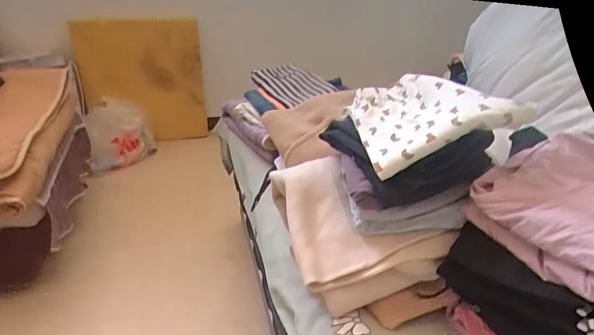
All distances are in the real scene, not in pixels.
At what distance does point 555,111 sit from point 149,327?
46.91 inches

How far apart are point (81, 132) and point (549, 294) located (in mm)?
2128

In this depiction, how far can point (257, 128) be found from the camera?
1091 mm

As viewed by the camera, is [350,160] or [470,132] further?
[350,160]

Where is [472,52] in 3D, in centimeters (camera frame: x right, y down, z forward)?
(42.0, -27.4, 99.0)

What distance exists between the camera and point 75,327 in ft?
4.174

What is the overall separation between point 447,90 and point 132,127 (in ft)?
6.644

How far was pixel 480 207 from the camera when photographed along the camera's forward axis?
54.1 centimetres

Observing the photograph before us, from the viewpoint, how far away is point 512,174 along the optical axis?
56.3 cm

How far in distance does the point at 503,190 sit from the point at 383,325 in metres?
0.260

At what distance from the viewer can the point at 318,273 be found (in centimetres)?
61.1

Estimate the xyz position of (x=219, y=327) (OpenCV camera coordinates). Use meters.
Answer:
(-0.221, 0.456, 1.176)

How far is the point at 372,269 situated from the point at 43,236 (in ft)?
3.887

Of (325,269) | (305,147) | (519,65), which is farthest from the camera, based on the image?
(519,65)

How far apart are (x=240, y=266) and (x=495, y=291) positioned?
102.3 cm

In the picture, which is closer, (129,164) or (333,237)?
(333,237)

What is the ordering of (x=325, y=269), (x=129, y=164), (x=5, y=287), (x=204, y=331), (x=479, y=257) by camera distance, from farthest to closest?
1. (x=129, y=164)
2. (x=5, y=287)
3. (x=204, y=331)
4. (x=325, y=269)
5. (x=479, y=257)

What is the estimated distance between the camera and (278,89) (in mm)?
1242

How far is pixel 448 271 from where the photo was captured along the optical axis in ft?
1.872

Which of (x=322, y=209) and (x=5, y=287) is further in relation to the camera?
(x=5, y=287)

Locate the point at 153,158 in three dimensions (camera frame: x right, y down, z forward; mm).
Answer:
(-751, -49, 2167)

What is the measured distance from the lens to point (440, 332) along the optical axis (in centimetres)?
61.6

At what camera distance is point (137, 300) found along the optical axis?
1.320 metres
